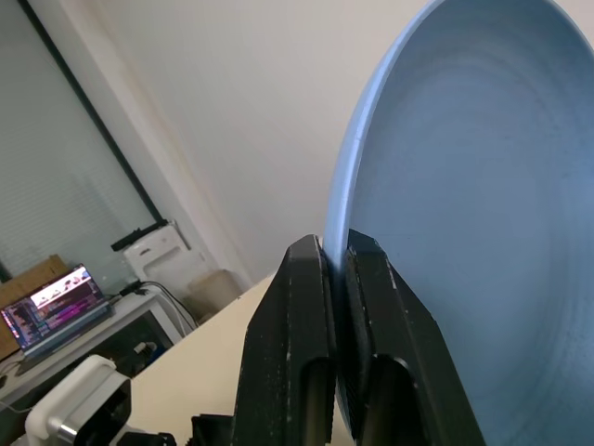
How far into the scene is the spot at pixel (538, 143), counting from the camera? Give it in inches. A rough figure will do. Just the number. 6
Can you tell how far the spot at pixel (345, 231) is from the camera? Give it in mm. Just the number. 81
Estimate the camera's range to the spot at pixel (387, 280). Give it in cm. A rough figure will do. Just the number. 7
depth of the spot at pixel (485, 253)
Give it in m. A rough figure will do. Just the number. 0.15
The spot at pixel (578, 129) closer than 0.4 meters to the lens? Yep
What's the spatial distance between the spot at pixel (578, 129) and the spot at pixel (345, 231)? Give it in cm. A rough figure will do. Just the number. 15
